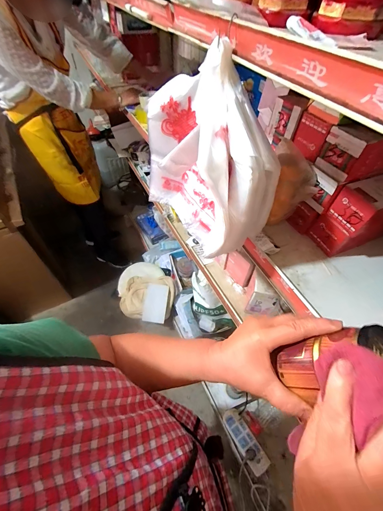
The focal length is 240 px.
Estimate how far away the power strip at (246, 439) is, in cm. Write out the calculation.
Edge pixels: (225, 411), (265, 472)
Real size ~ 29.4 cm
Apparent size = sqrt((265 - 225)**2 + (472 - 411)**2) = 73 px
Depth = focal length * real size / apparent size = 240 * 29.4 / 73 = 96.7 cm
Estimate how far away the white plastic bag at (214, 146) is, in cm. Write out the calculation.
Edge pixels: (170, 79), (238, 248)
Real size ~ 29.4 cm
Apparent size = sqrt((238 - 170)**2 + (248 - 79)**2) = 182 px
Depth = focal length * real size / apparent size = 240 * 29.4 / 182 = 38.8 cm
